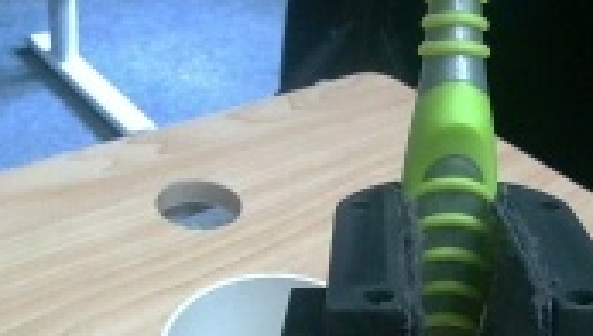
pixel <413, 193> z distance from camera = 11 centimetres.
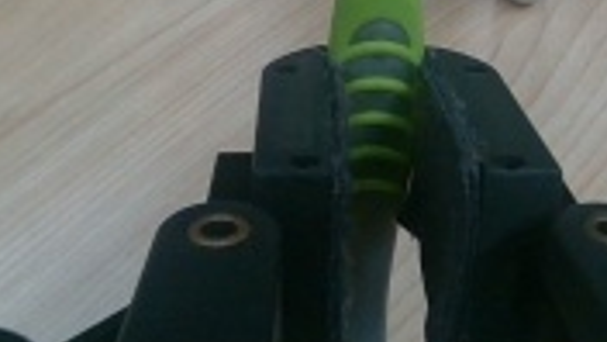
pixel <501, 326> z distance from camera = 8 centimetres.
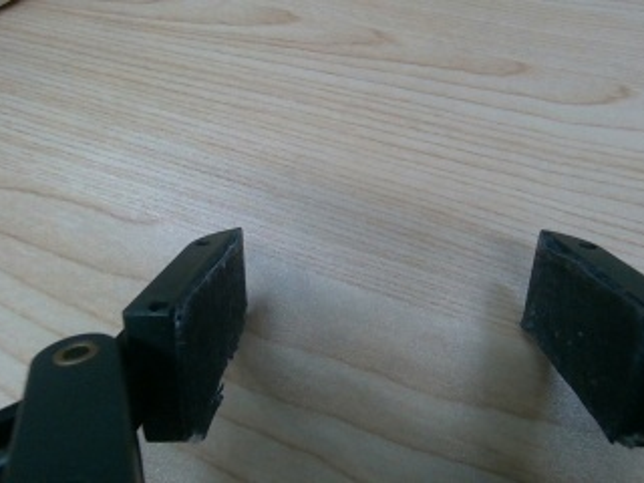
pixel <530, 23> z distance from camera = 16 centimetres.
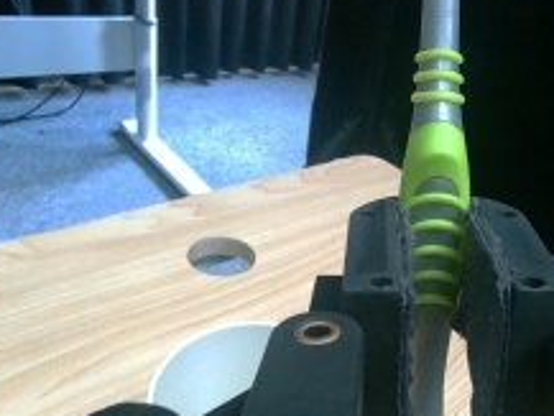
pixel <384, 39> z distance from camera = 150 centimetres.
